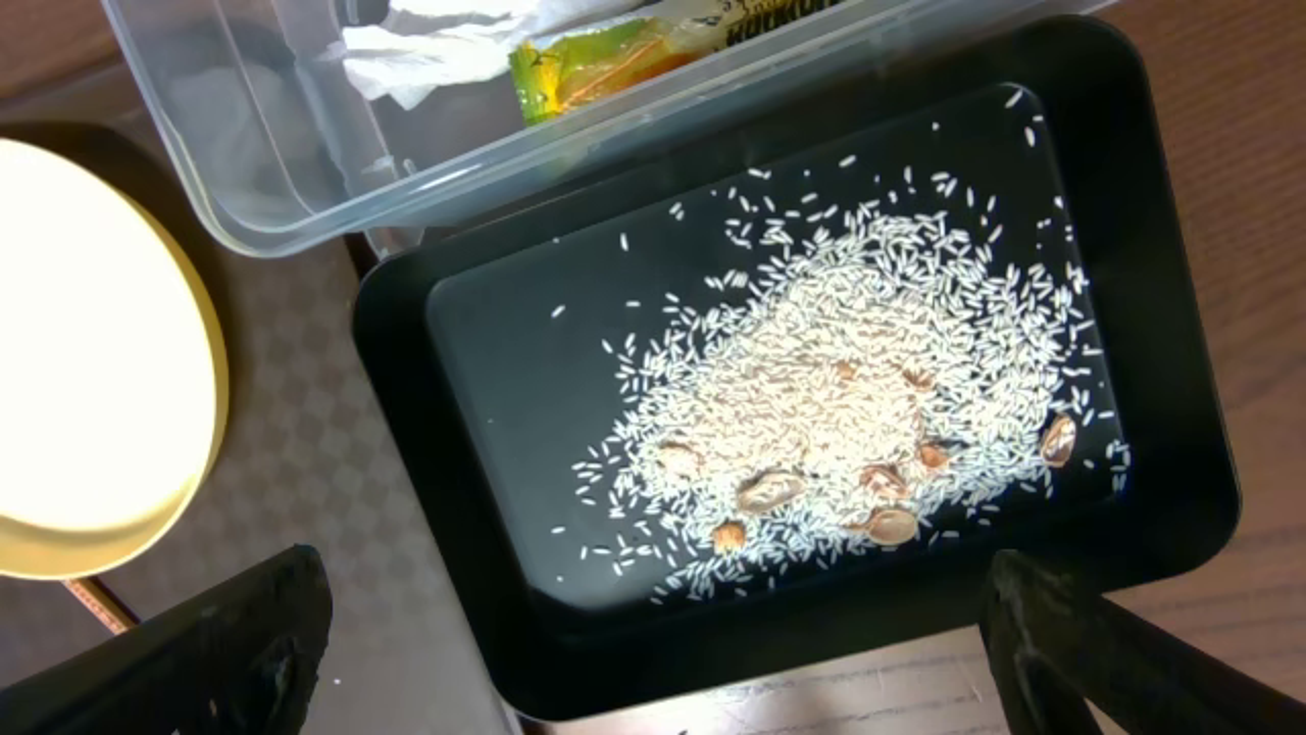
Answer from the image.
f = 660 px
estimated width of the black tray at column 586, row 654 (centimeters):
27.5
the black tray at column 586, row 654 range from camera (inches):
11.3
